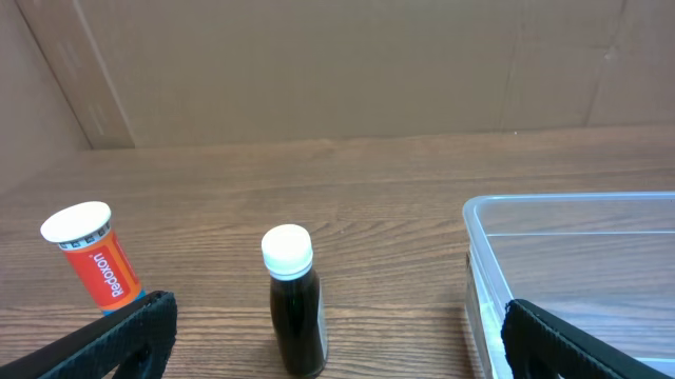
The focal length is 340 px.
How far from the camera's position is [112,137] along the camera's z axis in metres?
0.637

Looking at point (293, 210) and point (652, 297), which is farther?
point (293, 210)

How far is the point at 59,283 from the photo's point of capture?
0.343 m

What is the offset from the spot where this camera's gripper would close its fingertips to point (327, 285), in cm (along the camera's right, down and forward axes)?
(-0.9, 5.5, 22.1)

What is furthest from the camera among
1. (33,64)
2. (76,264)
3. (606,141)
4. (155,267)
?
(33,64)

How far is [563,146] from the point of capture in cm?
52.3

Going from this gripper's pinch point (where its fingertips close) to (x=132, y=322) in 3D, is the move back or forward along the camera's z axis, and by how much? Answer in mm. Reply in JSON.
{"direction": "back", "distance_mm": 20}

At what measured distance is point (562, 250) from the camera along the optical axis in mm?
268

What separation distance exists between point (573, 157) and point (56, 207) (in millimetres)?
742

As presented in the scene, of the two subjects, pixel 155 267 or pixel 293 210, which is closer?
pixel 155 267

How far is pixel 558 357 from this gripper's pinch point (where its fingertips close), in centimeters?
5.3

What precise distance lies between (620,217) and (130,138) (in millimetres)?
721

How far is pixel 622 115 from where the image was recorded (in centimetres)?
56.7

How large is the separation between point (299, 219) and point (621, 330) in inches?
12.28

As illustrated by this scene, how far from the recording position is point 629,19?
494 mm

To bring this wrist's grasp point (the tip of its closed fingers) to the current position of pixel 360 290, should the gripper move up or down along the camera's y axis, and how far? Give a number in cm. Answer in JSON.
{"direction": "down", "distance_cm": 5.7}

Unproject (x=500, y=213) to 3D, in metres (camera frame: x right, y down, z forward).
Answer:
(0.117, 0.017, 0.247)

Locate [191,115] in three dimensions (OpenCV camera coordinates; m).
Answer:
(-0.261, -0.133, 0.605)

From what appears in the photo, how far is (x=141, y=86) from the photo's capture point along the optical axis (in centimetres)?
58.2

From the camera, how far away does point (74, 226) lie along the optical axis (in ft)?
0.634

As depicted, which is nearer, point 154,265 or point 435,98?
point 154,265

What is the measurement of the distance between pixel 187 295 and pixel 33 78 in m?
0.528

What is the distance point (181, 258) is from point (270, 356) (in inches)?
6.43

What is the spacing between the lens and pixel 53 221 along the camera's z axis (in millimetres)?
199

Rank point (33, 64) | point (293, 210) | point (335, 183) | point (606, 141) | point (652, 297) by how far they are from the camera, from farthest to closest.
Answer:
point (33, 64) > point (606, 141) > point (335, 183) > point (293, 210) > point (652, 297)

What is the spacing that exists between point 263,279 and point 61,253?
25.0 centimetres

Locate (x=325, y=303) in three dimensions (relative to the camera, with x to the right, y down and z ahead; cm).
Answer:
(-1.2, 9.9, 29.9)
